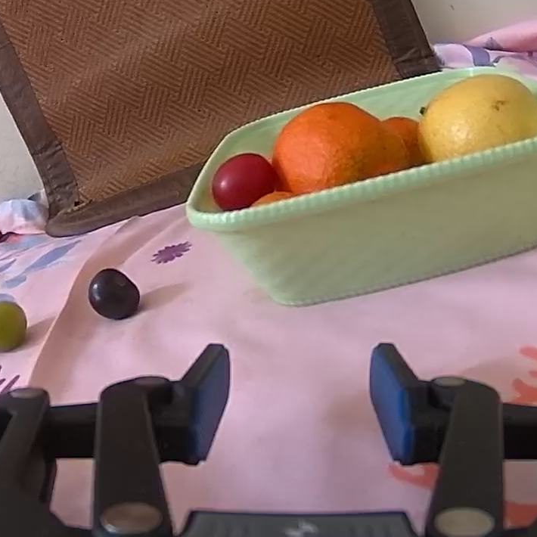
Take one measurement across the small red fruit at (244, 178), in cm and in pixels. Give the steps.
Actual span ≈ 3.1 cm
Edge pixels: (213, 199), (270, 162)
Span in pixels = √((270 − 213)² + (199 − 162)²) = 68 px
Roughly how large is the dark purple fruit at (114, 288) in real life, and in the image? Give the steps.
Actual span ≈ 2.6 cm
Edge pixels: (114, 268), (114, 320)
Span in pixels = 320 − 268 = 52 px
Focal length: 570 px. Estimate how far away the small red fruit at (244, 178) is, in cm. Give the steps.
Depth = focal length × actual span / span in pixels = 570 × 3.1 / 68 = 26.0 cm
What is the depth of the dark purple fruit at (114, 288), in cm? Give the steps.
Depth = focal length × actual span / span in pixels = 570 × 2.6 / 52 = 28.5 cm
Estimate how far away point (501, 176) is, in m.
0.200
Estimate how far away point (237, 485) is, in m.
0.157
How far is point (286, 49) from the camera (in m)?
0.482
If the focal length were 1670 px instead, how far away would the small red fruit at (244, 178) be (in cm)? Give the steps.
Depth = focal length × actual span / span in pixels = 1670 × 3.1 / 68 = 76.1 cm
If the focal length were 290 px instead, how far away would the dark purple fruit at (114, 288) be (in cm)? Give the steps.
Depth = focal length × actual span / span in pixels = 290 × 2.6 / 52 = 14.5 cm
